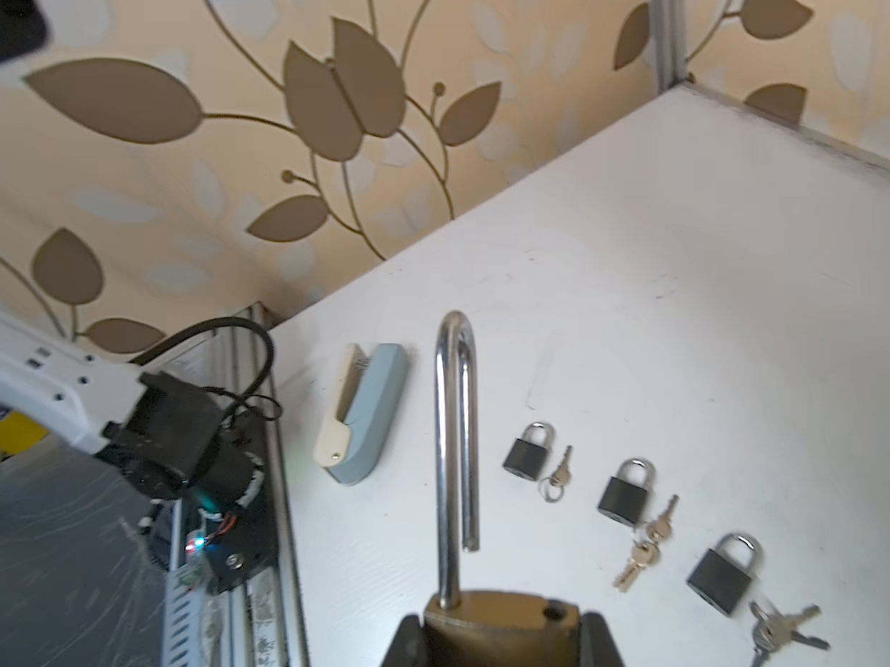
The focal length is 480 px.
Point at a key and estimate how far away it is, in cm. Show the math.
Position in the image: (646, 552)
Endpoints: (620, 590), (652, 542)
Size in the image = √((652 - 620)² + (590 - 542)²) = 58 px
True size ≈ 4.0 cm
Depth = focal length × true size / size in the image = 480 × 4.0 / 58 = 33.1 cm
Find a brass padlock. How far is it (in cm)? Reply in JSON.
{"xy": [498, 638], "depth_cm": 8.6}
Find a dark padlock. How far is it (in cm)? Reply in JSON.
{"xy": [527, 457], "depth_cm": 42.4}
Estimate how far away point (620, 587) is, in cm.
35.0
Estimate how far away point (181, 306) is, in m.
0.687
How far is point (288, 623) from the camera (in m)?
0.410
